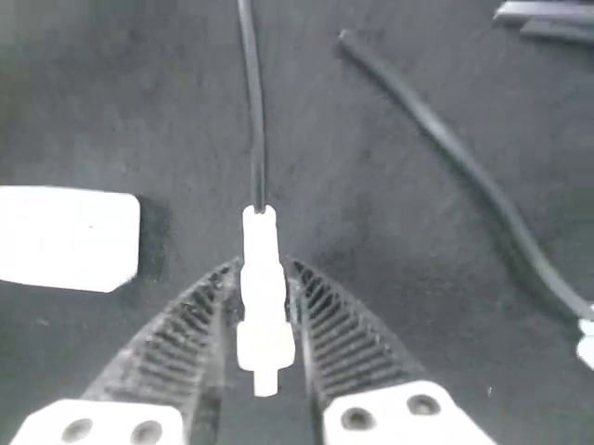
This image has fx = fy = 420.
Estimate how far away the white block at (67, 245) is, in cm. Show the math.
True size ≈ 3.4 cm
Endpoints: (64, 288), (72, 189)
Size in pixels = √((72 − 64)² + (288 − 189)²) = 99 px
Depth = focal length × true size / size in pixels = 420 × 3.4 / 99 = 14.4 cm
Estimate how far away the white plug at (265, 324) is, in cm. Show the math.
True size ≈ 5.5 cm
Endpoints: (265, 207), (265, 396)
Size in pixels = 396 − 207 = 189 px
Depth = focal length × true size / size in pixels = 420 × 5.5 / 189 = 12.2 cm
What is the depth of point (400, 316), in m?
0.158
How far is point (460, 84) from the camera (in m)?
0.148
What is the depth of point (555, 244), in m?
0.154
